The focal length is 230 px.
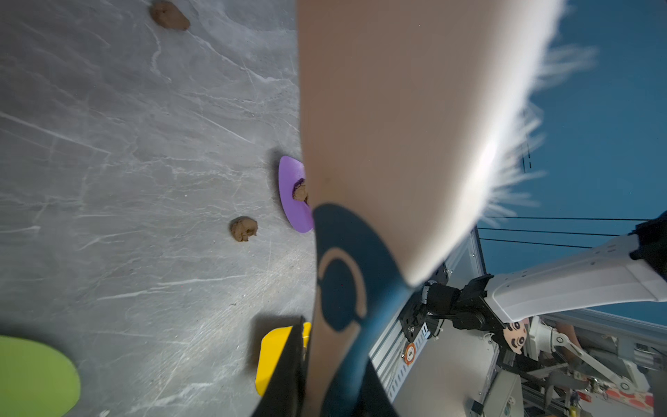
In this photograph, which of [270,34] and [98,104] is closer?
[98,104]

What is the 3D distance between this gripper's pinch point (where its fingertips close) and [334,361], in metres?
0.036

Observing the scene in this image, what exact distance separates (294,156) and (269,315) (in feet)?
0.631

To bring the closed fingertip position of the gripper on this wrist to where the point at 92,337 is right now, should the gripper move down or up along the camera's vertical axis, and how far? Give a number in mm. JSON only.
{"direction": "down", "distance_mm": 51}

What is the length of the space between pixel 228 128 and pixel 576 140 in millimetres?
667

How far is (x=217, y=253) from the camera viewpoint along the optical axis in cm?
25.2

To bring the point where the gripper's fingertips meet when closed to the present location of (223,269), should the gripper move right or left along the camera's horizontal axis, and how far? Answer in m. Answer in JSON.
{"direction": "left", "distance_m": 0.112}

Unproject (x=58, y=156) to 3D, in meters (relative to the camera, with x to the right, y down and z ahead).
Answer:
(-0.206, -0.035, 0.179)

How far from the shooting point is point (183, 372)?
23.2cm

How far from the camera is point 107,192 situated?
197 mm

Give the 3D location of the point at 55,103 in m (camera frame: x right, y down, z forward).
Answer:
(-0.207, -0.073, 0.178)

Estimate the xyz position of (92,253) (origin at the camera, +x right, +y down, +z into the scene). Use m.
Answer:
(-0.192, 0.037, 0.191)

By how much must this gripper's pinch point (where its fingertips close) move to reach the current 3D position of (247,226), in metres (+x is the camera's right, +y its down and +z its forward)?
(-0.090, -0.028, 0.172)

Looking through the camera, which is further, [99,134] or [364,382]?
[99,134]

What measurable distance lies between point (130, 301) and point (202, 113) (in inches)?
7.08

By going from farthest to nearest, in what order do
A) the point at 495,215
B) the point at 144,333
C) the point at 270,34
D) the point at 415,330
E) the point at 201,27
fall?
the point at 495,215
the point at 415,330
the point at 270,34
the point at 201,27
the point at 144,333

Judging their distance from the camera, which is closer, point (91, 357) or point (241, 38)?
point (91, 357)

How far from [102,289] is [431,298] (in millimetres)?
528

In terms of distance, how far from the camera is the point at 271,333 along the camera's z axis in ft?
0.877

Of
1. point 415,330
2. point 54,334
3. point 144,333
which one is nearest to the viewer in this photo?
point 54,334

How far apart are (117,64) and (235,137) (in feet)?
0.356

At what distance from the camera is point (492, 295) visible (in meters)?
0.387

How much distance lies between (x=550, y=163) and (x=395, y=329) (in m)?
0.492

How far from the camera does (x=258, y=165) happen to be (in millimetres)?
282

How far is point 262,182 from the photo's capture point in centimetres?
28.5

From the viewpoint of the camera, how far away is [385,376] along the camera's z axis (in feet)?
1.439

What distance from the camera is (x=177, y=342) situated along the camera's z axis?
228mm
